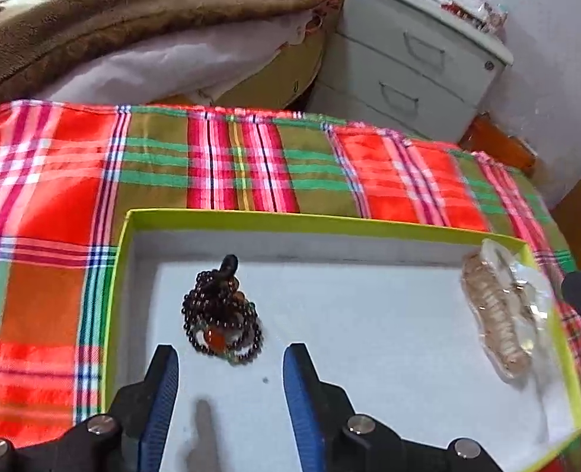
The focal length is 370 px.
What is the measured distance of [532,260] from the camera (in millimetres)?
234

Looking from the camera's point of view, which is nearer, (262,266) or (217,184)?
(262,266)

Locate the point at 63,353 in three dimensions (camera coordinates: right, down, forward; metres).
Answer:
(-0.098, 0.051, 0.131)

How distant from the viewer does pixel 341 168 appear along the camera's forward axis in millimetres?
257

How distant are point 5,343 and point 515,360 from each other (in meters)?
0.283

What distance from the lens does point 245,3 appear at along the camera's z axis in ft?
1.495

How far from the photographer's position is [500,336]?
0.655 ft

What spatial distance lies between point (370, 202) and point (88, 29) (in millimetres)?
350

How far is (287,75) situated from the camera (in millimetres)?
724

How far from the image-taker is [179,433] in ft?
0.422

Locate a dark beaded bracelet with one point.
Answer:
(224,319)

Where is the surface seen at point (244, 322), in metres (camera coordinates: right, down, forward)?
(-0.020, 0.038, 0.158)

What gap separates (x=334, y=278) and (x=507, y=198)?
25.1 centimetres

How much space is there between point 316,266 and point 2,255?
6.64 inches

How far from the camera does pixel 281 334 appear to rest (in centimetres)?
17.1

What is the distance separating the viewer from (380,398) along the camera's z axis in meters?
0.166

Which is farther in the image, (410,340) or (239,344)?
(410,340)
